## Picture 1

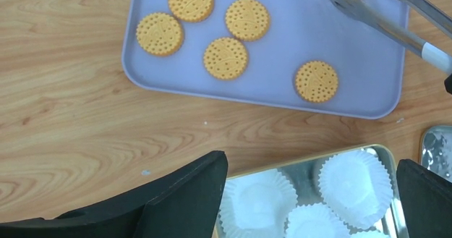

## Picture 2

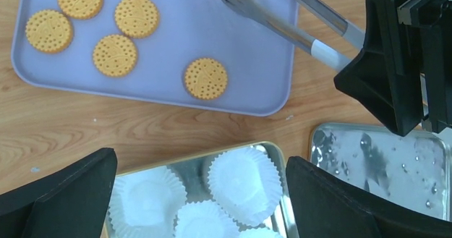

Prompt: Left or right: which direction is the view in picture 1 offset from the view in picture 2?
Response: left

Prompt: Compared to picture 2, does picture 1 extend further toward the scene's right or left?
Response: left

